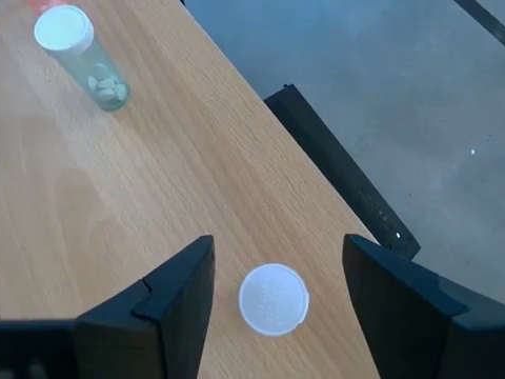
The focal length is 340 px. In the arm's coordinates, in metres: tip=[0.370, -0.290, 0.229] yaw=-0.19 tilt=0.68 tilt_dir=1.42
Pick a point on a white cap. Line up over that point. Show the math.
White cap: pixel (274, 298)
Where the gripper would land: (281, 258)
Error right in the picture: about -0.003 m
Error up in the picture: about -0.015 m
Picture right, in the arm's axes = (cos(yaw), sin(yaw)) = (cos(-0.19), sin(-0.19)) = (0.982, -0.189)
Picture up, in the arm's axes = (-sin(yaw), cos(yaw)) = (0.189, 0.982)
Move = error right * picture right + error up * picture up = -0.003 * (0.982, -0.189) + (-0.015) * (0.189, 0.982) = (-0.006, -0.014) m
Target = tip + move = (0.370, -0.290) + (-0.006, -0.014) = (0.364, -0.304) m
Length of the move = sqrt((-0.006)^2 + (-0.014)^2) = 0.015 m
Lined up already (within 0.02 m)? 0.015 < 0.02, so yes
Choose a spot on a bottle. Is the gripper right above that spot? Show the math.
Bottle: pixel (66, 38)
Where the gripper would land: (281, 258)
Error right in the picture: about -0.100 m
Error up in the picture: about 0.103 m
Picture right, in the arm's axes = (cos(yaw), sin(yaw)) = (cos(-0.19), sin(-0.19)) = (0.982, -0.189)
Picture up, in the arm's axes = (-sin(yaw), cos(yaw)) = (0.189, 0.982)
Move = error right * picture right + error up * picture up = -0.100 * (0.982, -0.189) + 0.103 * (0.189, 0.982) = (-0.079, 0.120) m
Target = tip + move = (0.370, -0.290) + (-0.079, 0.120) = (0.291, -0.170) m
Length of the move = sqrt((-0.079)^2 + 0.120^2) = 0.144 m
Lined up (within 0.02 m)? 0.144 >= 0.02, so no
